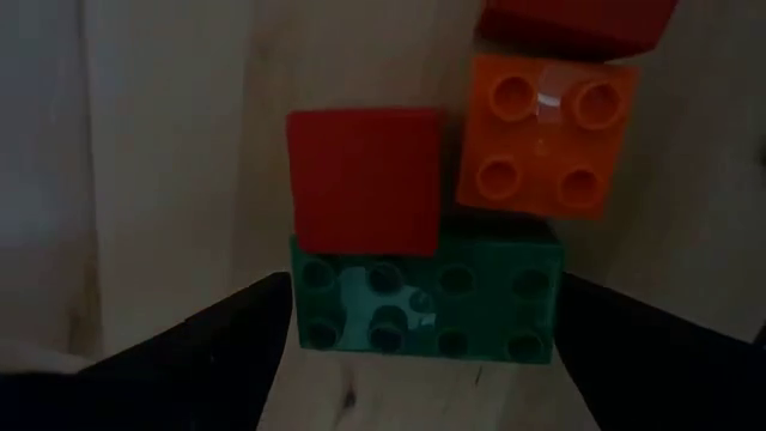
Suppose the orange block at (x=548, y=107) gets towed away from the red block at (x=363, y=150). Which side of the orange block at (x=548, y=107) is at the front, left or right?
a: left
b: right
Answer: b: right
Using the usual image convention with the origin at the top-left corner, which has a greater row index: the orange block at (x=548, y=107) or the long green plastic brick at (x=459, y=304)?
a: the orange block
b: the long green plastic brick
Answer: b: the long green plastic brick
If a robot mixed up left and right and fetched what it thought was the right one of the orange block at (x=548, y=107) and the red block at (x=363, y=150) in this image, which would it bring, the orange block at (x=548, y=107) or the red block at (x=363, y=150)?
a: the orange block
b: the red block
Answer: b: the red block
